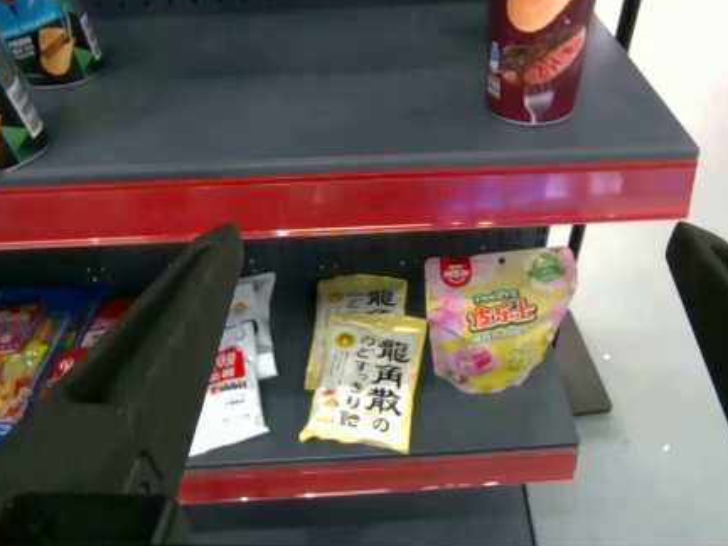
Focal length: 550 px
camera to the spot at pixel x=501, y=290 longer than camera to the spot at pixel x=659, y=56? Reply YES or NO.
NO

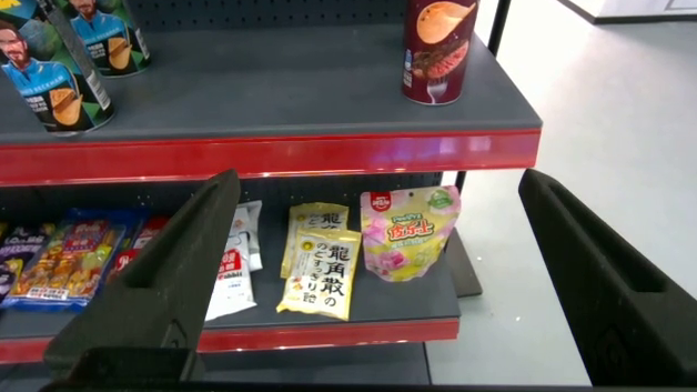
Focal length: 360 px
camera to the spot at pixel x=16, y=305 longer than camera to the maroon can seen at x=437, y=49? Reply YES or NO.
YES

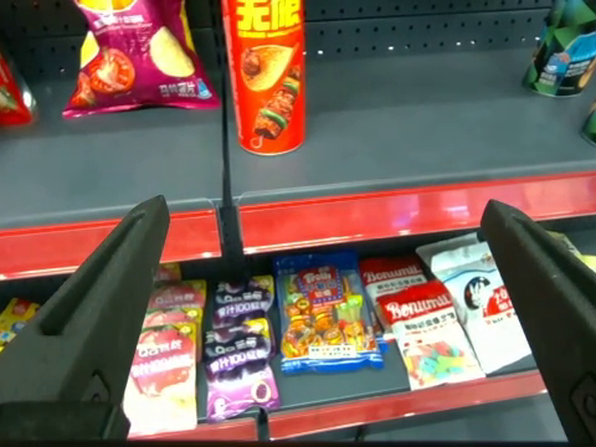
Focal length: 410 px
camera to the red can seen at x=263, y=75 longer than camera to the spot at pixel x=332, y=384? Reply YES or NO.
NO

